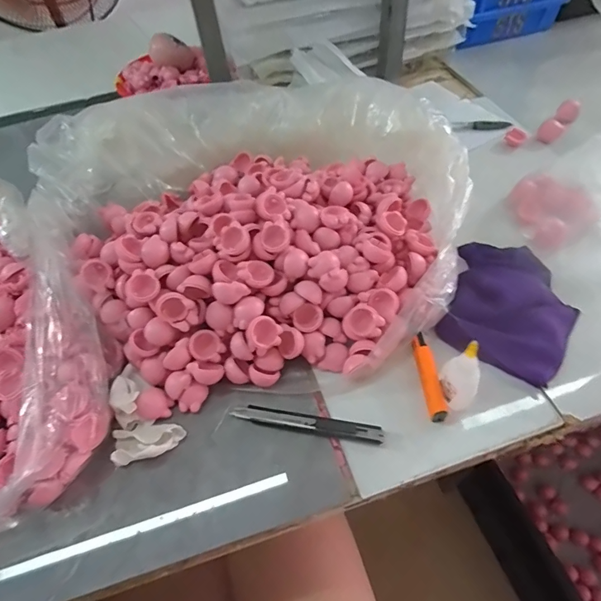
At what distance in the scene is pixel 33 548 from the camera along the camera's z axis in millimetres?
331

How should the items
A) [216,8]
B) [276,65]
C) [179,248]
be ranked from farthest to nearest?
1. [276,65]
2. [216,8]
3. [179,248]

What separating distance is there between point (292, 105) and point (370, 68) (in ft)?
0.862

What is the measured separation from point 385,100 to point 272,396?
0.380 metres

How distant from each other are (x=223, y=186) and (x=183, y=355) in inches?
8.05

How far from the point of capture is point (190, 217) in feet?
1.411

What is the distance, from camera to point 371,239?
0.412m

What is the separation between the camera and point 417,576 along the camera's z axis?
3.108 ft

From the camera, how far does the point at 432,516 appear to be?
1.006 meters

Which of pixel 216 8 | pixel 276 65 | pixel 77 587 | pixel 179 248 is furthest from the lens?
pixel 276 65

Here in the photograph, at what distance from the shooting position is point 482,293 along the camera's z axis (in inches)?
15.87

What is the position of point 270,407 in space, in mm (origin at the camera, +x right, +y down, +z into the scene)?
(-28, 99, 380)

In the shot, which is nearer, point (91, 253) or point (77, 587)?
point (77, 587)

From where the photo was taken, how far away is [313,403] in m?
0.384

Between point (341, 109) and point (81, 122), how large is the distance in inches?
12.15

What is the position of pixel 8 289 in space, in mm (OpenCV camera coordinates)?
(-288, -11, 403)

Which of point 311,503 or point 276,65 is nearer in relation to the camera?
point 311,503

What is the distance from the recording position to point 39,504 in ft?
1.100

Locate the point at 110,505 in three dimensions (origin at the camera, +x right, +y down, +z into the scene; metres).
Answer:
(-0.159, 0.172, 0.343)

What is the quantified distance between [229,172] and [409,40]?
1.390 ft

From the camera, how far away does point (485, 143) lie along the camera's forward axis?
59.3cm

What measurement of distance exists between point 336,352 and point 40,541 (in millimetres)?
293

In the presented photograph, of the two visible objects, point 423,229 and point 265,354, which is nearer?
point 265,354
